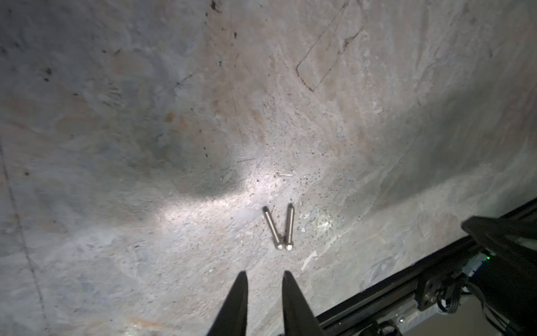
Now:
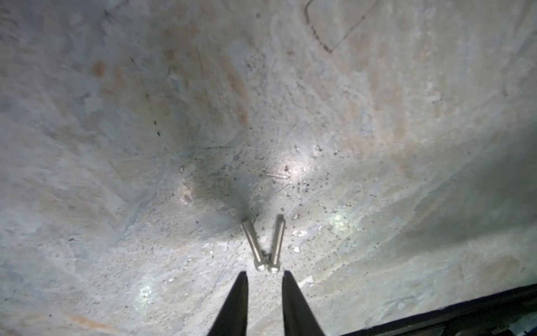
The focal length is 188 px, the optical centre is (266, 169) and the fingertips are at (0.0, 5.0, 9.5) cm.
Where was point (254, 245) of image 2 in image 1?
[273, 230]
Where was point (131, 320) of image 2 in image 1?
[177, 314]
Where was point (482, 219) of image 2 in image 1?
[425, 188]
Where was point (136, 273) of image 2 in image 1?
[184, 268]
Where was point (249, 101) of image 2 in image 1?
[265, 126]
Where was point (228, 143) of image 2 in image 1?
[253, 156]
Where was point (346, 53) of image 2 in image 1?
[323, 90]
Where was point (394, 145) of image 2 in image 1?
[359, 143]
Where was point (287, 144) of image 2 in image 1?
[291, 151]
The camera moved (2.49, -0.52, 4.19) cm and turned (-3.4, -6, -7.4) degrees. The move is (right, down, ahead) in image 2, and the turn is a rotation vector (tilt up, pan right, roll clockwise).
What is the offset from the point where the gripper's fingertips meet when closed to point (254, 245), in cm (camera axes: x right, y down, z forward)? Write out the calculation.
Same point in image 1: (273, 230)
Lens distortion: small
With the camera's turn undone = (273, 230) rotated by (3.4, 6, 7.4) degrees = (285, 220)
Disparity in x = 285 − 254 = 31 px
Pixels from centre = 285 − 266 = 19 px
Depth = (focal length × move right − pixels from centre × move ahead) / disparity = (188 × 2.49 − 19 × 4.19) / 31 = (468.12 − 79.61) / 31 = 388.51 / 31 = 12.5 cm
Right of the camera ≈ -0.8 cm
Down from the camera ≈ 4.7 cm
Offset = (right, down, depth) − fingertips = (-0.8, 4.7, 12.5) − (0.0, 5.0, 9.5) = (-0.8, -0.3, 3.0) cm
Between the fingers? no
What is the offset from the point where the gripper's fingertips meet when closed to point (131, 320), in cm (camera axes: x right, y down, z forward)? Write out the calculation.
Same point in image 1: (177, 314)
Lens distortion: small
With the camera's turn undone = (177, 314) rotated by (3.4, 6, 7.4) degrees = (187, 281)
Disparity in x = 187 − 131 = 56 px
Pixels from centre = 187 − 266 = -79 px
Depth = (focal length × move right − pixels from centre × move ahead) / disparity = (188 × 2.49 − (-79) × 4.19) / 56 = (468.12 − (-331.01)) / 56 = 799.13 / 56 = 14.3 cm
Right of the camera ≈ -10.3 cm
Down from the camera ≈ 10.7 cm
Offset = (right, down, depth) − fingertips = (-10.3, 10.7, 14.3) − (0.0, 5.0, 9.5) = (-10.3, 5.7, 4.8) cm
Between the fingers? no
